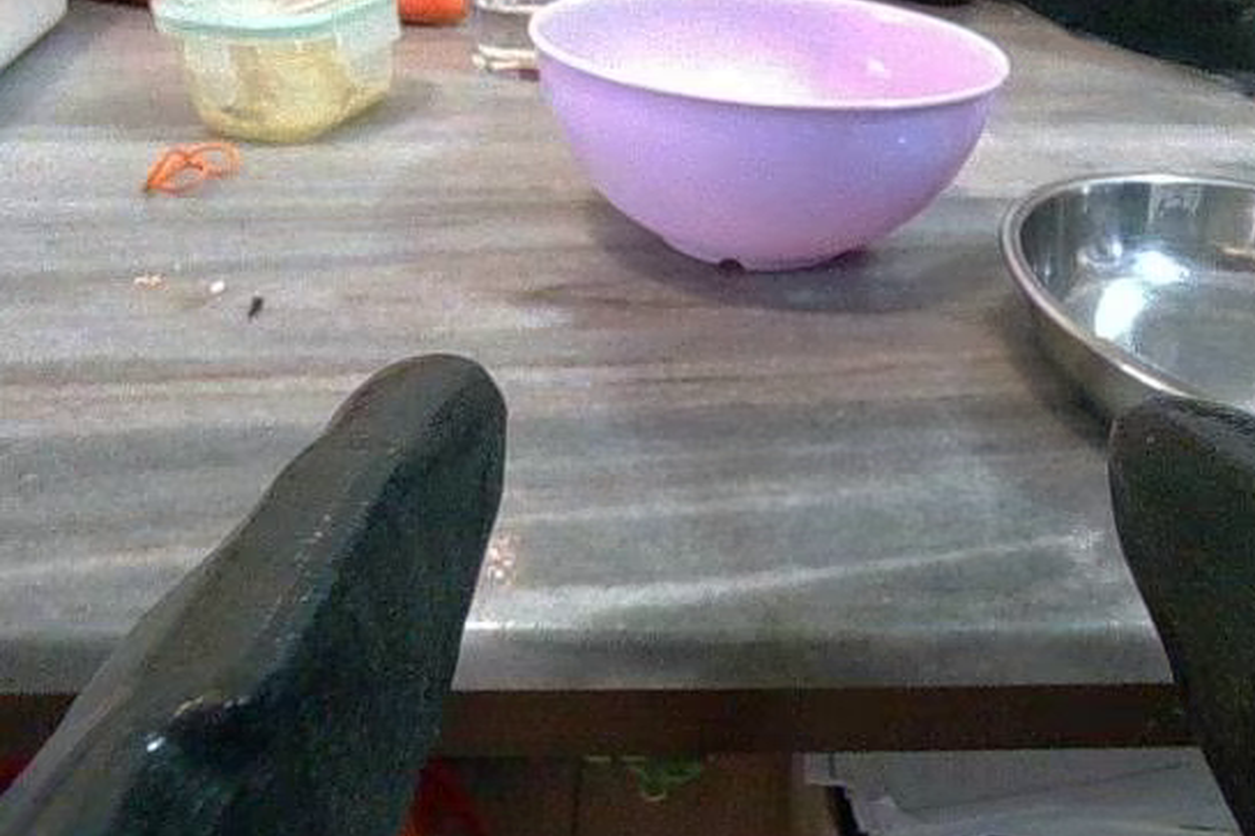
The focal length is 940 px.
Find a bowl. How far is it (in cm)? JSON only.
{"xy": [770, 127], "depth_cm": 22.3}
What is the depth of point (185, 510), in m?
0.179
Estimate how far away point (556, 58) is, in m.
0.242
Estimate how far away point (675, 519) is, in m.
0.187
